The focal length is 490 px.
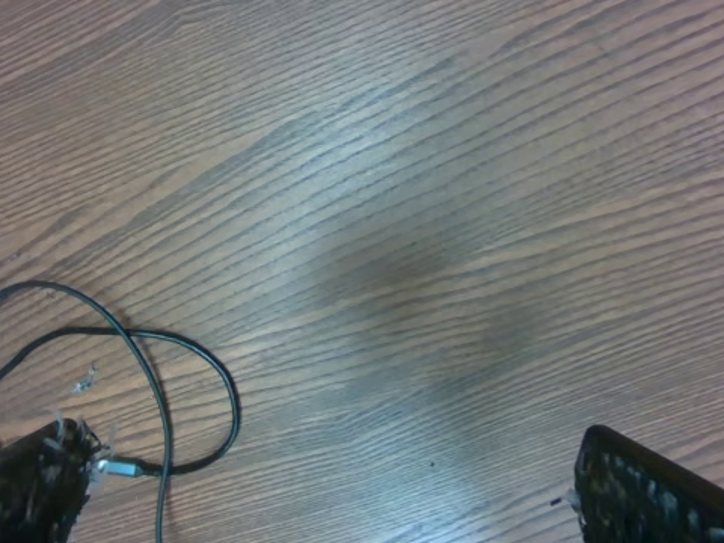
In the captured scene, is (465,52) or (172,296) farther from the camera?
(172,296)

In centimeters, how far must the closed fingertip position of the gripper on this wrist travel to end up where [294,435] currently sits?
25.2

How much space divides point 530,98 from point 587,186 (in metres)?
0.065

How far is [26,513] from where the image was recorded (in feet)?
0.234

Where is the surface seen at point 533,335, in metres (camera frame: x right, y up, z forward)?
(0.110, -0.041, 0.320)

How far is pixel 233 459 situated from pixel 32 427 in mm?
147

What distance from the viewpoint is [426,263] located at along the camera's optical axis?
31.7 centimetres

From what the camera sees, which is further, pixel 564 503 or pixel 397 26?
pixel 564 503

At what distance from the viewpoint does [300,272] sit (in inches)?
12.59

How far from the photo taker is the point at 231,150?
31.3 centimetres

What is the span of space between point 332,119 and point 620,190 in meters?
0.185

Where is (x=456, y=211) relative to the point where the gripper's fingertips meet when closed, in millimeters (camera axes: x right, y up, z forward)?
(64, 72, 218)

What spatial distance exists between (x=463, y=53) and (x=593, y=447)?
0.888 ft

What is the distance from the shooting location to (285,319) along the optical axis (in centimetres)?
32.3

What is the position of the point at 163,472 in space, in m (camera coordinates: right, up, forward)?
(-0.138, -0.140, 0.334)

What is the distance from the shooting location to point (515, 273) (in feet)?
1.037

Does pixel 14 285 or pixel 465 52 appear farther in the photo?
pixel 14 285

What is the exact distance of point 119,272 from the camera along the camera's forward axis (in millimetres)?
323

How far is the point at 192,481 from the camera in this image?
0.337 meters

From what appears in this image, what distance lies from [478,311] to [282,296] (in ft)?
0.420

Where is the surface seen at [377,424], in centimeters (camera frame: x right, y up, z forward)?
(1.0, -10.3, 32.9)

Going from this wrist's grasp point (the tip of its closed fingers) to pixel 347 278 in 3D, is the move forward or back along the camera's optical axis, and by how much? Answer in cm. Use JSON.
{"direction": "forward", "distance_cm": 22.5}

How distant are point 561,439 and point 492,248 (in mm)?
135

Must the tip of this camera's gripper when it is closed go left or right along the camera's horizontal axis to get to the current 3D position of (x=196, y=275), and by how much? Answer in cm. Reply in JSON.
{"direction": "left", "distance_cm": 10.6}

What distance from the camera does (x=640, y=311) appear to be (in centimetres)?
31.6
